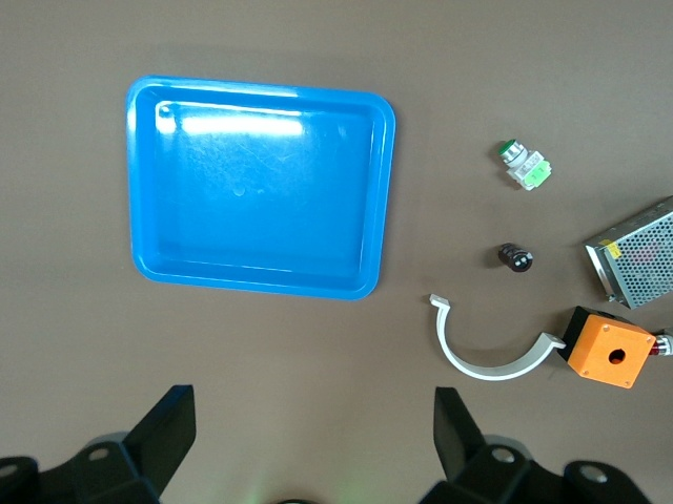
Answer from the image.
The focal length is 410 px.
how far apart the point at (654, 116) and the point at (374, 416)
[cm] 55.4
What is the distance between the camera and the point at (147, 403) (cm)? 63.7
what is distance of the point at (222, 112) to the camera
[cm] 52.2
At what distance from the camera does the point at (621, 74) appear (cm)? 49.3
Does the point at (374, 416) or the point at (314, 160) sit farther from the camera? point at (374, 416)
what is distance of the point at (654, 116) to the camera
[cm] 50.3
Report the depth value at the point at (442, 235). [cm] 55.2
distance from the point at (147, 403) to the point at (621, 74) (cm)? 80.4
